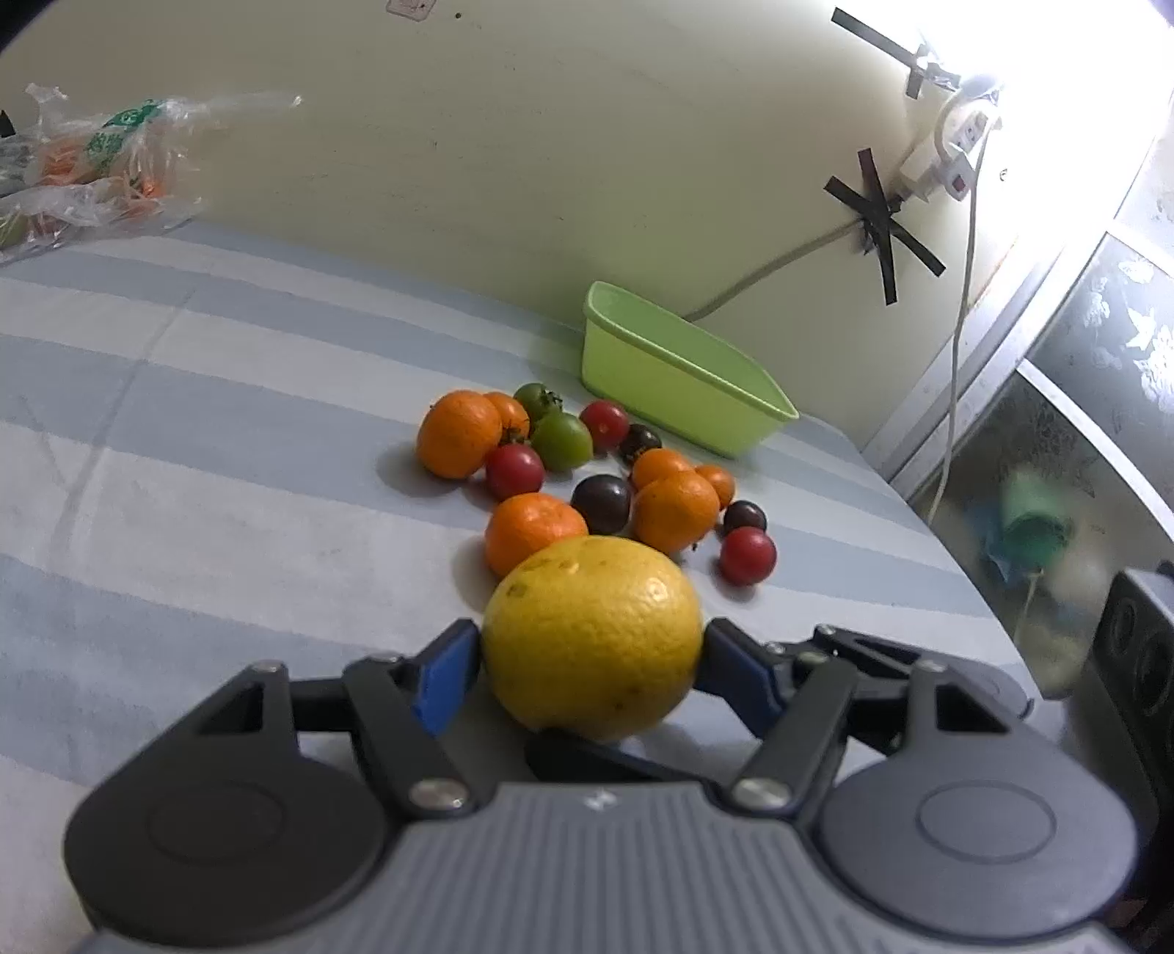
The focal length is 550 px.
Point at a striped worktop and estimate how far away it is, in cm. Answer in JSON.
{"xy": [219, 439], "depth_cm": 17.9}
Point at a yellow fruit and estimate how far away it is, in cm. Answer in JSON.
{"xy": [593, 637], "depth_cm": 13.0}
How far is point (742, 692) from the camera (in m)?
0.121
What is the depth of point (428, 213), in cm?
39.0
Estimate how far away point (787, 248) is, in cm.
49.7
